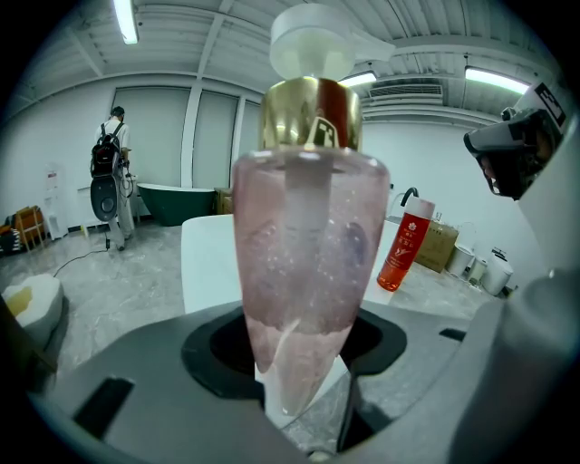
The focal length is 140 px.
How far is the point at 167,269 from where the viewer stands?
960 millimetres

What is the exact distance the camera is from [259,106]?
2.575 metres

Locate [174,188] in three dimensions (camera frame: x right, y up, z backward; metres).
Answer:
(-1.974, 0.715, -1.843)

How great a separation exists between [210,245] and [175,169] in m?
2.937

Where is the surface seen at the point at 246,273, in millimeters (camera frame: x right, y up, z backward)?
(-25, -23, -71)

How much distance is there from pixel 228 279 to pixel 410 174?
344.0 centimetres

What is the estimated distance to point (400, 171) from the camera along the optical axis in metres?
2.325

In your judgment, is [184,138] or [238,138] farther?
[238,138]

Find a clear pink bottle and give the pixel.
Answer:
(304, 264)

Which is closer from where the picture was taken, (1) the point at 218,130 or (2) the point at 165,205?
(2) the point at 165,205

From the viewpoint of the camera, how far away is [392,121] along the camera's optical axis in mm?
2103

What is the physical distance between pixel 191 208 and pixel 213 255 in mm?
2154

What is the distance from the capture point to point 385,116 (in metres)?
2.140

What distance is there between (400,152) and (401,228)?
10.872 feet

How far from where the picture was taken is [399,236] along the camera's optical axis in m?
0.252

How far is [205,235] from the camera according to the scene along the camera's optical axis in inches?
17.35

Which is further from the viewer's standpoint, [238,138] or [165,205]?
[238,138]

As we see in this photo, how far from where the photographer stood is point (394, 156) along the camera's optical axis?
91.88 inches
